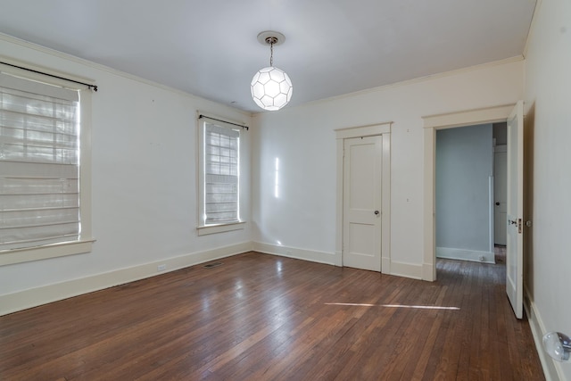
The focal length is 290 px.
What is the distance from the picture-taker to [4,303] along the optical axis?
3031 mm

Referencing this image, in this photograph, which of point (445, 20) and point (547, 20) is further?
point (445, 20)

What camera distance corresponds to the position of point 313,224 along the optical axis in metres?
5.36

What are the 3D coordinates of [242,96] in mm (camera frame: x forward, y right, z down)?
(5035, -756, -1638)

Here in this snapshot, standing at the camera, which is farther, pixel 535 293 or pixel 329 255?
pixel 329 255

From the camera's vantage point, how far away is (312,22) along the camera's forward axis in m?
2.80

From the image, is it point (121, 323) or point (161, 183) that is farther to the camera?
point (161, 183)

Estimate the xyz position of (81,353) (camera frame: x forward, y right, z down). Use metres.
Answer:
(2.33, -1.65, 1.32)

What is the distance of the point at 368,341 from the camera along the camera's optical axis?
2527mm

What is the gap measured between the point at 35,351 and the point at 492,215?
21.6 ft

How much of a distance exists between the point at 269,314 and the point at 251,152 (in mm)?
3826

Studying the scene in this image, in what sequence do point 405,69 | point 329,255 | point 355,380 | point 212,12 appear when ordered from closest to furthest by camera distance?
point 355,380 → point 212,12 → point 405,69 → point 329,255

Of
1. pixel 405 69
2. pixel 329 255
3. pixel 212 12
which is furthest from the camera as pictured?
pixel 329 255

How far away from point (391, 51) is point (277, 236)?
3.83 m

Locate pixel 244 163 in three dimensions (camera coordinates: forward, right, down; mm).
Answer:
(5992, -863, -557)

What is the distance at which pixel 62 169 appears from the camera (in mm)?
3453

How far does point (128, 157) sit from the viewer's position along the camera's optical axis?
410cm

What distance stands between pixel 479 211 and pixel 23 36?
7098mm

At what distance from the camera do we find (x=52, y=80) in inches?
133

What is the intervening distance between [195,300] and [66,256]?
167cm

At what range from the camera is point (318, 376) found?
2.04 meters

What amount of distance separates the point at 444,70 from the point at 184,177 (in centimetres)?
424

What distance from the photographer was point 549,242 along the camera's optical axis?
7.23 ft
